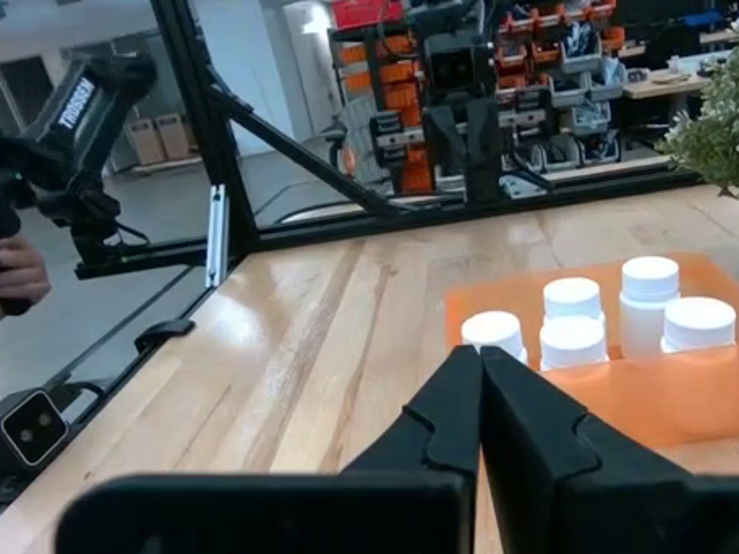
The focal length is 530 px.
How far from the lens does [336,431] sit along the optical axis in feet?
1.212

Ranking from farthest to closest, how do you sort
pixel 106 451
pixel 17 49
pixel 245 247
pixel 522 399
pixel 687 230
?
pixel 17 49, pixel 245 247, pixel 687 230, pixel 106 451, pixel 522 399

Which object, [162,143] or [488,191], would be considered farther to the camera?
[162,143]

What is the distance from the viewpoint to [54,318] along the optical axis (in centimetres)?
284.1

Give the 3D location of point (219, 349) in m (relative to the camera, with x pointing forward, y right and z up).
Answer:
(0.531, -0.145, -0.071)

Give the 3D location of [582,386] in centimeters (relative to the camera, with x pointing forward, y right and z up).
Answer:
(26.0, 11.1, -5.7)

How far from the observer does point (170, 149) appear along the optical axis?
163.76 inches

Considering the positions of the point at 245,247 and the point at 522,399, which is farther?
the point at 245,247

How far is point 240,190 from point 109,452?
44.4 centimetres

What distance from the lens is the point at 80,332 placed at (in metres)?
2.737

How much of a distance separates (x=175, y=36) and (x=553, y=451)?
2.538 ft

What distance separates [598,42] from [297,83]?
300.4cm

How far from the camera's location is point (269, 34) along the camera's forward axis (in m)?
4.469

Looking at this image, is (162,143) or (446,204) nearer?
(446,204)

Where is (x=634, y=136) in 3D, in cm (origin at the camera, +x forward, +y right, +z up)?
(240.0, 128.6, 68.0)

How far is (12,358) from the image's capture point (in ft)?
8.534

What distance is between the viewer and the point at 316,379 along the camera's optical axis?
43.8 centimetres

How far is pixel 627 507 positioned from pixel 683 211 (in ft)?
2.201

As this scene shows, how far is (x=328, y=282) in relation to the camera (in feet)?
2.076

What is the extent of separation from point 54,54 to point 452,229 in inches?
171.13

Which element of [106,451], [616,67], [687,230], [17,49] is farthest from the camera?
[17,49]

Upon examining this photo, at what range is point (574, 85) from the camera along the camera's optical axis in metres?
2.177

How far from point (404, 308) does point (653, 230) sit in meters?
0.302
